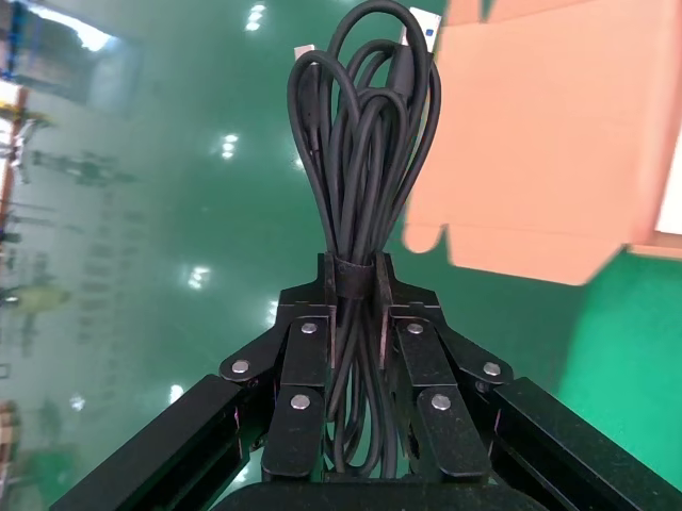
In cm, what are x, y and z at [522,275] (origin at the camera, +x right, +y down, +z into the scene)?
(18.4, 2.0, 47.5)

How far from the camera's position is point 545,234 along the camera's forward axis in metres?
0.460

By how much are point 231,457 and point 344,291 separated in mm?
68

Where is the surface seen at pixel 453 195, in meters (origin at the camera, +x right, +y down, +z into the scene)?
(0.128, -0.069, 0.533)

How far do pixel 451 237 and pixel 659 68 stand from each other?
0.795 ft

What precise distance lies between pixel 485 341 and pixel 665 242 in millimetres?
193

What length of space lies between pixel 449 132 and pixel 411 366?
0.480 meters

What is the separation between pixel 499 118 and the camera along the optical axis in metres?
0.503

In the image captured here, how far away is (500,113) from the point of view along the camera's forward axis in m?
0.502

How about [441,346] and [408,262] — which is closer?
[441,346]

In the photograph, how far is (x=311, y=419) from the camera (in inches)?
3.53

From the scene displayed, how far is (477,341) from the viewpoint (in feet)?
1.688

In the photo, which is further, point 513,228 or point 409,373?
point 513,228

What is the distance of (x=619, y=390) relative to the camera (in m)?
0.420

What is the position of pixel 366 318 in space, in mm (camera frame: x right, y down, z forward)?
(8, 22, 158)

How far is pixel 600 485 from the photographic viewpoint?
80 mm

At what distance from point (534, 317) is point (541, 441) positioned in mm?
416

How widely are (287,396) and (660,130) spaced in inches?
17.40

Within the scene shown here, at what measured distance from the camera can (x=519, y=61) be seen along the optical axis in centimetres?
49.3

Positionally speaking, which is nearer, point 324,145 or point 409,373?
point 409,373

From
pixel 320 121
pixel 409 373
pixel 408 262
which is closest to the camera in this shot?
pixel 409 373

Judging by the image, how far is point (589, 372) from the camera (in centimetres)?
43.7

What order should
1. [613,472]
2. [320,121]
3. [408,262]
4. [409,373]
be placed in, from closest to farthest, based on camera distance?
[613,472] < [409,373] < [320,121] < [408,262]
